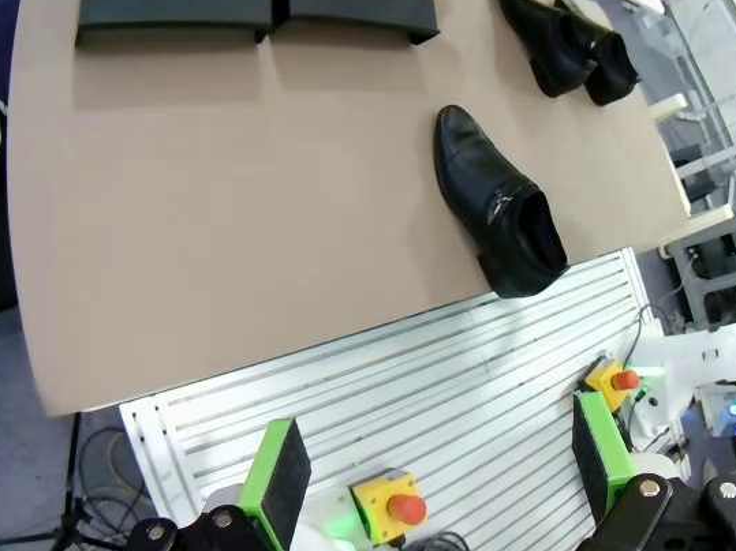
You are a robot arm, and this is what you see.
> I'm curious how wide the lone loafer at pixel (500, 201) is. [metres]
About 0.102 m
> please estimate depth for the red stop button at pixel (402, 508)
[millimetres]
About 553 mm
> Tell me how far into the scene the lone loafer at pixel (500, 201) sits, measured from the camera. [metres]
About 0.584 m
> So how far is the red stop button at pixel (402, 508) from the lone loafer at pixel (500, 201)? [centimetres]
About 38.9 cm
